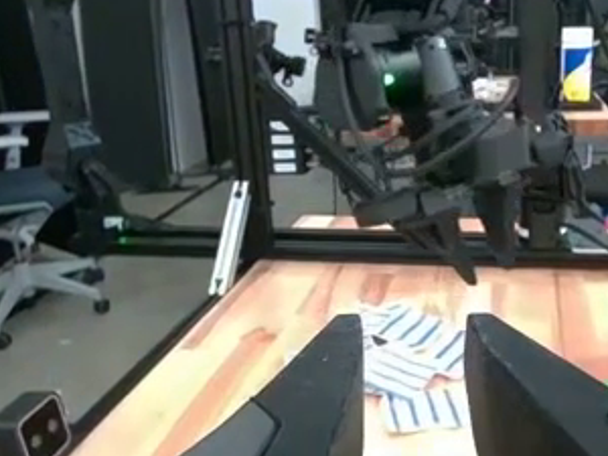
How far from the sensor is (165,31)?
12.411ft

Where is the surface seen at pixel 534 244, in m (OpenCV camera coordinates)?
(0.277, 0.019, 0.774)

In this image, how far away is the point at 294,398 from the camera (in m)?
0.075

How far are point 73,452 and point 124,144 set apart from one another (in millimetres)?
3481

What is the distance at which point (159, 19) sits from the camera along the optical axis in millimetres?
3703

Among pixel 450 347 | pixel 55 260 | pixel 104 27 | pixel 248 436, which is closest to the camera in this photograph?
pixel 248 436

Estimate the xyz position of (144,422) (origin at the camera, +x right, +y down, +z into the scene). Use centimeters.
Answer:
(-12.6, 15.6, 54.1)

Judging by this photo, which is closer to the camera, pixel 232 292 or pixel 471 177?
pixel 471 177

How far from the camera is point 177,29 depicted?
3.909 meters

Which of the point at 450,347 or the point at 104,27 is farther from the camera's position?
the point at 104,27

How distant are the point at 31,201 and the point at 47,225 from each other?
0.329 m

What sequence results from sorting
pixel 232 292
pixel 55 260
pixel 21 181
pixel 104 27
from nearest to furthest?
pixel 232 292, pixel 21 181, pixel 55 260, pixel 104 27

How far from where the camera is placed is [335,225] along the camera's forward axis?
968 millimetres

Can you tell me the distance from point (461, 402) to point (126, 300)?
8.370 ft

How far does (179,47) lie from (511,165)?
370.7cm

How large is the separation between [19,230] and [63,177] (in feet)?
6.318

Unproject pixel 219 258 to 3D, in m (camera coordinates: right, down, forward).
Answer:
(-0.098, 0.036, 0.800)

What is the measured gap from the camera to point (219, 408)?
550mm

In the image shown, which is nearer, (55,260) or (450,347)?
(450,347)

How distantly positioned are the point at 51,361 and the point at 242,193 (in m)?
1.880

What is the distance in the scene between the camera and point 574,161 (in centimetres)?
71.8

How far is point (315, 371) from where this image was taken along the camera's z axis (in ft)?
0.271

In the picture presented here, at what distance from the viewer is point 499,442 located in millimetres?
86
